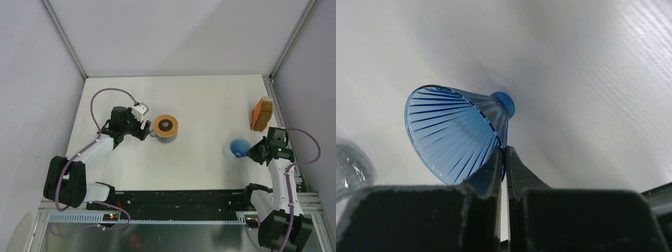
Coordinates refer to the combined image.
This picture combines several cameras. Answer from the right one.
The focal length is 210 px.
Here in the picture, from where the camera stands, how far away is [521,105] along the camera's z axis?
0.206m

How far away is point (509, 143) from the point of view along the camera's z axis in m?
0.234

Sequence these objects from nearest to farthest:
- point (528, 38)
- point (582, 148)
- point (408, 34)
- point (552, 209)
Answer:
point (552, 209), point (528, 38), point (582, 148), point (408, 34)

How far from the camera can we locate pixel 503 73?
0.198 m

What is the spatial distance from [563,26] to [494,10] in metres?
0.061

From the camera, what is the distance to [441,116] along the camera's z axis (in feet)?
0.619

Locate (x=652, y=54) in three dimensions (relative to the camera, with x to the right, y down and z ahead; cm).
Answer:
(10.6, -5.3, 14.7)

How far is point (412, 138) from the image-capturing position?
0.176 metres

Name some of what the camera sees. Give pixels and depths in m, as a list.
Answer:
- dripper [454, 134]: 0.197 m

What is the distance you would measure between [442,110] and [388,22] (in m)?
0.134

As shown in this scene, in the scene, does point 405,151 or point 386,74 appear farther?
point 405,151

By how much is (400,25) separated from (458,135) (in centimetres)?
14.2

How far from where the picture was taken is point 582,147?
7.93 inches

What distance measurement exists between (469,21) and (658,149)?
20.4 cm

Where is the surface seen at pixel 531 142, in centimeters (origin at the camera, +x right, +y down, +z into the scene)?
(2.7, 1.7, 22.3)

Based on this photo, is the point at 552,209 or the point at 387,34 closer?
the point at 552,209

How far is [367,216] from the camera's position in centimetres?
3.1

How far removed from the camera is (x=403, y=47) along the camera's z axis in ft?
0.774
